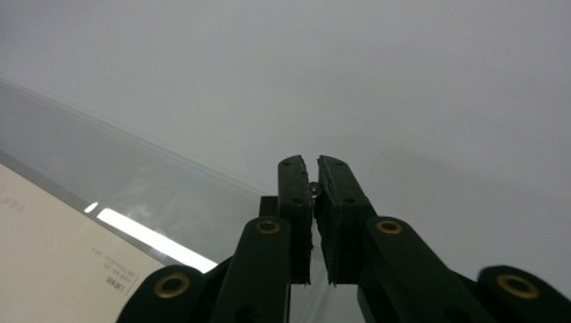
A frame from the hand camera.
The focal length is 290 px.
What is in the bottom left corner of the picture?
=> It is a flat beige panel or box with small dark printing on it.
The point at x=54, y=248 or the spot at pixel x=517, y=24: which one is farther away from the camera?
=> The spot at pixel x=517, y=24.
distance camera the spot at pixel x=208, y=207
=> 0.160 m.
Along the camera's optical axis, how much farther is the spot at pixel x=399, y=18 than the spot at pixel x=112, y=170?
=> 0.027 m.
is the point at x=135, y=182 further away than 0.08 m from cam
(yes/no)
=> Yes.
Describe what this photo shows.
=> A black two-fingered gripper reaches in from the bottom of the picture, with a small round shiny thing visible between its fingertips. Behind it is a plain pale grey-white surface, with a clear, glossy strip running diagonally across the left side. A beige item with small printed text is in the lower left corner.
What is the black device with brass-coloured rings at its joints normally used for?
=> Gripping and picking things up
